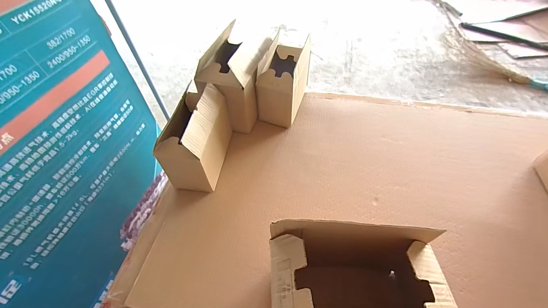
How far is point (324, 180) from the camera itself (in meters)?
0.63

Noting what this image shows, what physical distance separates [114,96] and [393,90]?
73.82 inches

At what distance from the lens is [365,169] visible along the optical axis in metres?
0.64

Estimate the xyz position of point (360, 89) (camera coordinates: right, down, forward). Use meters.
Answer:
(0.693, -0.519, 2.042)

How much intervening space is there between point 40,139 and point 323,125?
0.70 metres

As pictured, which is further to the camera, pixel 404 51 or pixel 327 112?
pixel 404 51

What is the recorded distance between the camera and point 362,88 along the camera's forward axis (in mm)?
2041

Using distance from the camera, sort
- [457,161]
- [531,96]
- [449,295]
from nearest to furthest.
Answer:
1. [449,295]
2. [457,161]
3. [531,96]

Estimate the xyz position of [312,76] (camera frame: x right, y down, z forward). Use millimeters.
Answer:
(322, -640, 2103)

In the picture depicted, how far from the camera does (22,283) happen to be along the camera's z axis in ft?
2.02

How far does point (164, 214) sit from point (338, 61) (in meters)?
2.06

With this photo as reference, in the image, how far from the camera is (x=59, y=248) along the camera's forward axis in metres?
0.68

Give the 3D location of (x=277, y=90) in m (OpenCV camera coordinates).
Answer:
(0.008, -0.165, 0.657)

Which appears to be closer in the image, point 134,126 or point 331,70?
point 134,126

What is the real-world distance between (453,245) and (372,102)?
439 mm

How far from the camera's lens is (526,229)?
1.718 ft

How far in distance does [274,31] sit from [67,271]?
2.48 meters

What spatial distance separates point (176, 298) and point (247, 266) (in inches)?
5.56

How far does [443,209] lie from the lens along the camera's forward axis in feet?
1.85

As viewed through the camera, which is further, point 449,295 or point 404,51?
point 404,51

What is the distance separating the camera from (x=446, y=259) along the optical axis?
1.661 feet

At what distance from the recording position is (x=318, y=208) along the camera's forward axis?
0.58 metres

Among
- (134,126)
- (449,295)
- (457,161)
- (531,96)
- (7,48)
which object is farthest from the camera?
(531,96)
